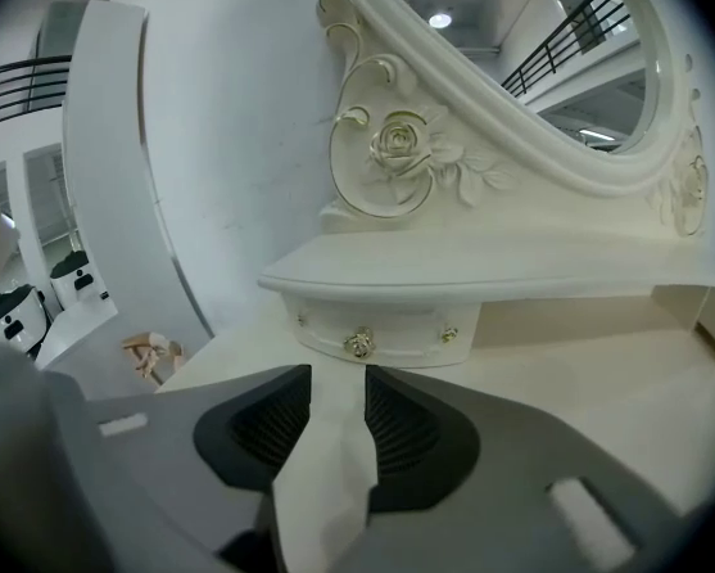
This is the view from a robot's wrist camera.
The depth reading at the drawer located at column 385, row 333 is 15.9 cm.
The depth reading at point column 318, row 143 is 25.2 cm.
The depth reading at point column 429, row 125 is 16.7 cm.
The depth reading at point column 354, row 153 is 20.4 cm.
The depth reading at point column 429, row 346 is 15.6 cm.
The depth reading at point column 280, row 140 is 26.3 cm.
